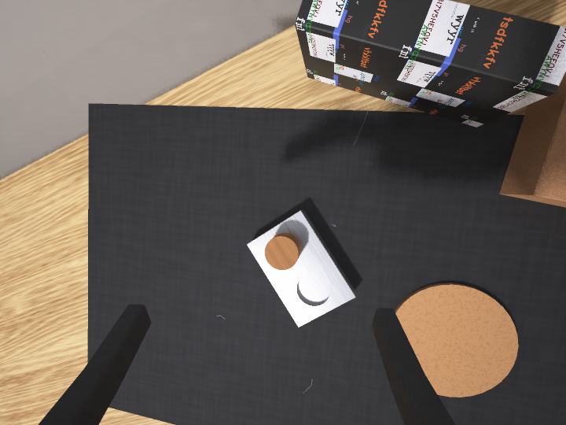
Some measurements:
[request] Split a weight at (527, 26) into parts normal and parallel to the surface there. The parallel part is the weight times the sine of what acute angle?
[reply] ~0 deg
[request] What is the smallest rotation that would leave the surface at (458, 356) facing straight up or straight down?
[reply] ~0 deg
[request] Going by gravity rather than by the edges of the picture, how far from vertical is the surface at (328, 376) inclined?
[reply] ~90 deg
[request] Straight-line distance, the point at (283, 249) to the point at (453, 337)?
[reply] ~163 millimeters
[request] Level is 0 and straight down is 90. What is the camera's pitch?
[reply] ~78 deg
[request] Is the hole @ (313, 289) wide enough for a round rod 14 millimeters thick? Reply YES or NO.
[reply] YES
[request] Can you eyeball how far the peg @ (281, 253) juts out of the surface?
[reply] ~18 millimeters
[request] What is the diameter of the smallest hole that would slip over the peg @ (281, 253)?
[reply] ~28 millimeters
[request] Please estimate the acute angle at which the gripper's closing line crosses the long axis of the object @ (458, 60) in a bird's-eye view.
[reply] ~19 deg
